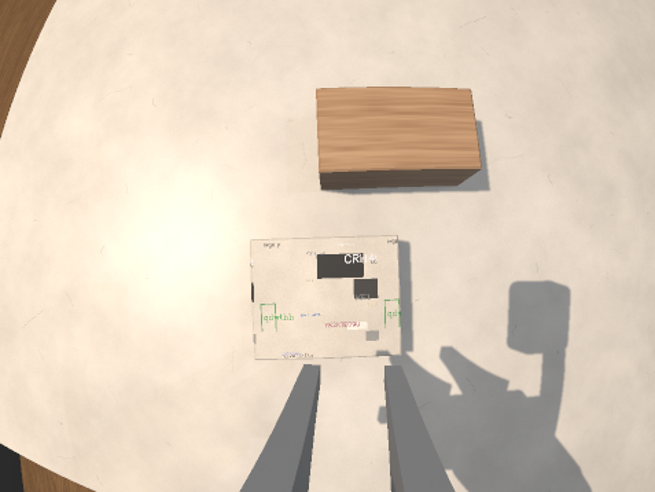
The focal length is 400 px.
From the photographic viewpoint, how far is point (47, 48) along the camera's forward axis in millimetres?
264

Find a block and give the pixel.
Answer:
(396, 136)

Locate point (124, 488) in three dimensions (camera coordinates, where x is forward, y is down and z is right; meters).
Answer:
(0.240, 0.183, -0.158)

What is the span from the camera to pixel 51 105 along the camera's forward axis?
26.0cm

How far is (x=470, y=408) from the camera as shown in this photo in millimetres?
243

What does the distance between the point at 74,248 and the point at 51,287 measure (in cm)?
3.8

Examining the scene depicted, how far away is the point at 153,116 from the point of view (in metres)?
0.258

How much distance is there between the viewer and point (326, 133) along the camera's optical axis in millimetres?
207

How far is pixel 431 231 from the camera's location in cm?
25.1

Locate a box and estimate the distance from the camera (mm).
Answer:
(326,297), 222 mm

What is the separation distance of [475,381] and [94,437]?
28.1 centimetres

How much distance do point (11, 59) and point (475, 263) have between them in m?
1.747

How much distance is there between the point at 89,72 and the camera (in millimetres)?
261

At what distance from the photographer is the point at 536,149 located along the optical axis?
254mm

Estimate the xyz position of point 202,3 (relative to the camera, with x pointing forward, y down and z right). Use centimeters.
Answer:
(26.4, -18.9, -10.0)

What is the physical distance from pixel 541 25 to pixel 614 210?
16.2cm
